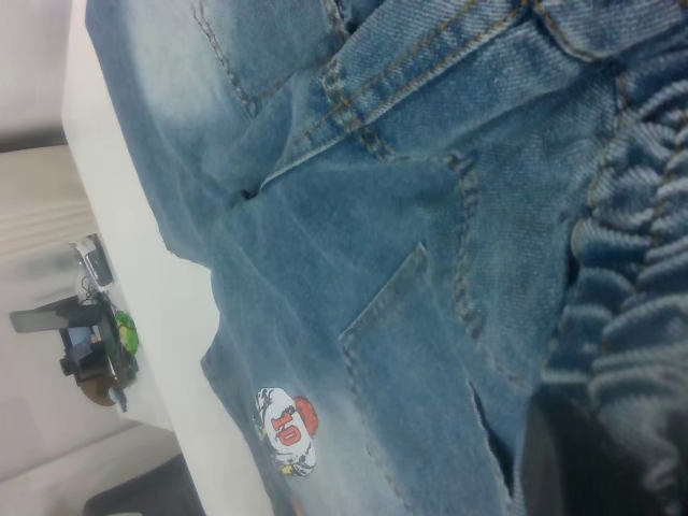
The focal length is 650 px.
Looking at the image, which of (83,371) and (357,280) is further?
(83,371)

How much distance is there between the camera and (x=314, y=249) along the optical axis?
301 millimetres

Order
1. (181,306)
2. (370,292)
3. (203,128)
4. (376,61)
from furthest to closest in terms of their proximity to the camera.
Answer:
(181,306) > (203,128) > (370,292) > (376,61)

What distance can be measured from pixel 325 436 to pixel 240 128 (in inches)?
7.13

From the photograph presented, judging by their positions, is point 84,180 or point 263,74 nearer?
point 263,74

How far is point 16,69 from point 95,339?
197.7cm

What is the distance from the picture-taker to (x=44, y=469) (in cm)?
317.3

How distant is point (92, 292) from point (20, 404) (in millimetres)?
1168

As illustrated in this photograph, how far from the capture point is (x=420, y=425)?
281 mm

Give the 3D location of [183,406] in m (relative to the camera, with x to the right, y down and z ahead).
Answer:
(-0.195, 0.180, 0.823)

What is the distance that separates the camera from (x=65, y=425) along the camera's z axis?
3197 millimetres

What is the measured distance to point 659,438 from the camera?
112 millimetres

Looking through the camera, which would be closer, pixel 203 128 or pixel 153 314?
pixel 203 128

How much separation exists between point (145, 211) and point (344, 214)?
0.47 meters

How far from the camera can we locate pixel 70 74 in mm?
780

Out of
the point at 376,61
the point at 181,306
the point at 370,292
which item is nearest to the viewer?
the point at 376,61

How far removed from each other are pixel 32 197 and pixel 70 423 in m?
2.51

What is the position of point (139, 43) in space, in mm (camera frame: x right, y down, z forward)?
(-130, -144, 432)

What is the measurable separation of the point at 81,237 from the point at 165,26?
782 mm

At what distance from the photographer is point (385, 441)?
316mm

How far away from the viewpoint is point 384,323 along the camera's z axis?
28.0 cm

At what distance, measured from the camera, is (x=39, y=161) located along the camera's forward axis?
102.1 cm

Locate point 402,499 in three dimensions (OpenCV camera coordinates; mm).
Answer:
(31, 115, 321)
